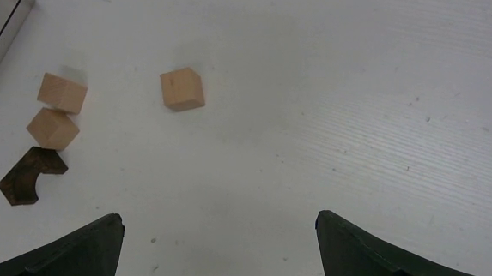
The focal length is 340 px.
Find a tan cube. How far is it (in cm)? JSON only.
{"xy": [52, 129], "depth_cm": 32.8}
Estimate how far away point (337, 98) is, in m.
0.297
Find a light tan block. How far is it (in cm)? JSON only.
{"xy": [62, 93], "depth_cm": 32.7}
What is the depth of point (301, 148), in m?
0.303
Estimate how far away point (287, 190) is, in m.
0.305
